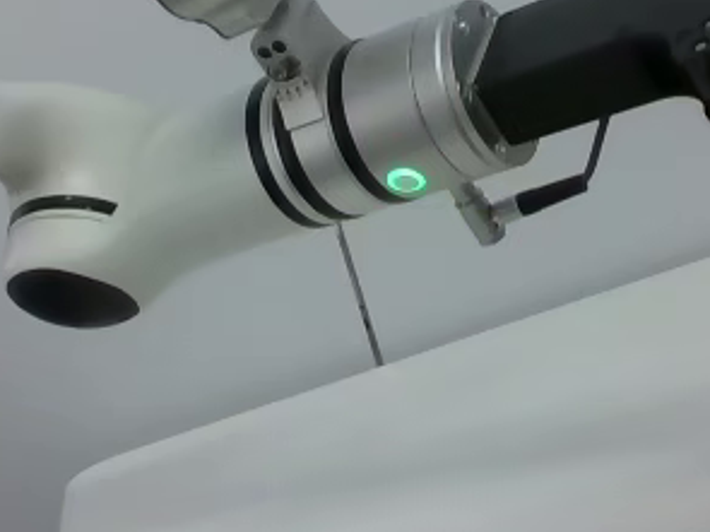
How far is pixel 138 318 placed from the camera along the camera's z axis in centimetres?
84.1

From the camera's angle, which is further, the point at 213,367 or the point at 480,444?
the point at 213,367

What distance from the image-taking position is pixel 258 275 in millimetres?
846

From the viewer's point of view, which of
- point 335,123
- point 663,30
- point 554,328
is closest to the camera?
point 663,30

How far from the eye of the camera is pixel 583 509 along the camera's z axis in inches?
22.86

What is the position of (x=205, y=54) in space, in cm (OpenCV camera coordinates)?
(-8.4, -11.9, 81.4)

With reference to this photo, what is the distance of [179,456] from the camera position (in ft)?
2.616

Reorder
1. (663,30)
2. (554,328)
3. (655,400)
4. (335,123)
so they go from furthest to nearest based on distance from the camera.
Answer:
(554,328) → (655,400) → (335,123) → (663,30)

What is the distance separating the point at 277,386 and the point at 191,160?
0.330 metres

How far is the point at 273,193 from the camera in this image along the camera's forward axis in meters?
0.534

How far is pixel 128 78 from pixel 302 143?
319 mm

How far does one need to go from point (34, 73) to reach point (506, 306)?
303mm

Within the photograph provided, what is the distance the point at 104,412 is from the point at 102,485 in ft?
0.216

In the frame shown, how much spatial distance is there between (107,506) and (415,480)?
0.590 feet

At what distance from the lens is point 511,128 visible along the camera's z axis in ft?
1.620

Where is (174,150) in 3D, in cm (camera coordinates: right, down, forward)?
(-6.9, -4.4, 55.3)

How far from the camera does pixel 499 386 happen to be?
75.1cm

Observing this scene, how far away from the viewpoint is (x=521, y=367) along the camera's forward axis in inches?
30.35

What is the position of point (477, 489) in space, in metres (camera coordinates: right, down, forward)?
(0.053, 0.096, 0.631)

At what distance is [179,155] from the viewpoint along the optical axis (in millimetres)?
552

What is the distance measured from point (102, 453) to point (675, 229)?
0.363m

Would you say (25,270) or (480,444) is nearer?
(25,270)

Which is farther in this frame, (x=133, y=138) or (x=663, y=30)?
(x=133, y=138)
